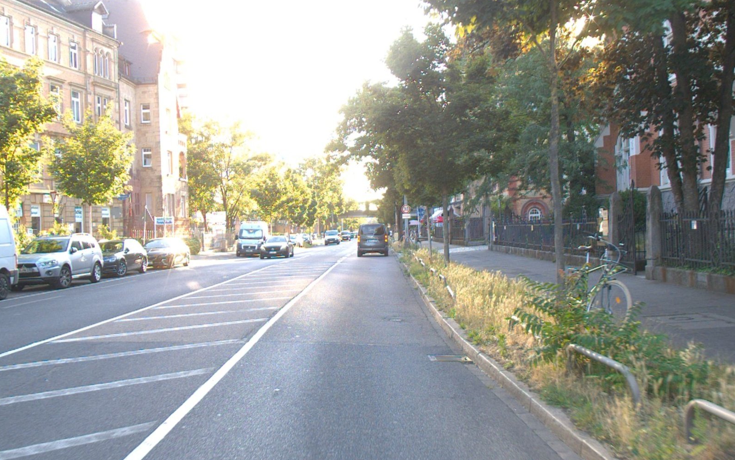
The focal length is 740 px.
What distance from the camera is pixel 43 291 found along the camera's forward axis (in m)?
22.4

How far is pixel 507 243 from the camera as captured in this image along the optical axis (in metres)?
36.1

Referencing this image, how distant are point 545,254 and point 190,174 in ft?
187

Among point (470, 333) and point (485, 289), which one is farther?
point (485, 289)

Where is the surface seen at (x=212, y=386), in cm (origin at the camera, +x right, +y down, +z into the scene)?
(-157, 150, 749)

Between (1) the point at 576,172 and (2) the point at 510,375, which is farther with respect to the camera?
(1) the point at 576,172

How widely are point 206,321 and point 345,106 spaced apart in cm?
4137

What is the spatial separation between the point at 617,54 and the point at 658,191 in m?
2.99

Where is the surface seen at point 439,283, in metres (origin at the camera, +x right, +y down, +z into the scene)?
(1.62, 1.16, 16.84)

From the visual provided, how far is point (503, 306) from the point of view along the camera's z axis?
11.7 m

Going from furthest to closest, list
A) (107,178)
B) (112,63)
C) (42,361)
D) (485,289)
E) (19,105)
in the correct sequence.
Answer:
(112,63) → (107,178) → (19,105) → (485,289) → (42,361)

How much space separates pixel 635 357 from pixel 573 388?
0.59m

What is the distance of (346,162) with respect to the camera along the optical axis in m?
57.0

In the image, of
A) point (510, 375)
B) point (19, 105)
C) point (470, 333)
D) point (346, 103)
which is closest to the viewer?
point (510, 375)

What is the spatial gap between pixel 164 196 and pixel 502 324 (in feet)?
182

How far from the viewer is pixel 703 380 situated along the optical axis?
18.1 feet

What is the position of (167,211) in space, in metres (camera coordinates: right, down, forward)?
(-16.97, -1.48, 62.95)

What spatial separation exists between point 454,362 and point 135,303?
9967 millimetres

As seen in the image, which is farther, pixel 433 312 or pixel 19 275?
pixel 19 275

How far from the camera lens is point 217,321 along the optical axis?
42.5 feet

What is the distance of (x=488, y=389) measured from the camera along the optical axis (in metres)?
7.50

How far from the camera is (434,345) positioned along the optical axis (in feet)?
34.2

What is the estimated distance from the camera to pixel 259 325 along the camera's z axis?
12388 millimetres
